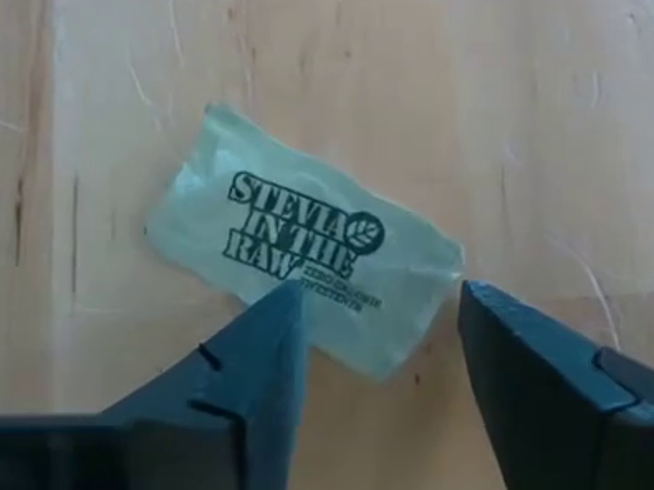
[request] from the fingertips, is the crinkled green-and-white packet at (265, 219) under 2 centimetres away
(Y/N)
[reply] N
